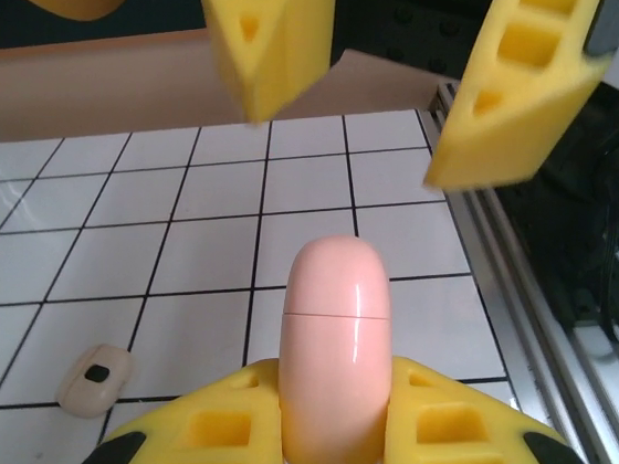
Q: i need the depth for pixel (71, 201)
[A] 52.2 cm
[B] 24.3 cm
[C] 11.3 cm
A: A
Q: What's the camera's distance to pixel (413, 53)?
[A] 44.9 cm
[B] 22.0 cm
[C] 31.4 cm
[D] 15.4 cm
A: D
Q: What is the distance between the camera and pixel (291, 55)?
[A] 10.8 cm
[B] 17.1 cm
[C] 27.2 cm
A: A
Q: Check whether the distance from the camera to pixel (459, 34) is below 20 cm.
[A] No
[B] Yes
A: B
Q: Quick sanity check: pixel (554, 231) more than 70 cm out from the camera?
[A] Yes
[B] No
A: B
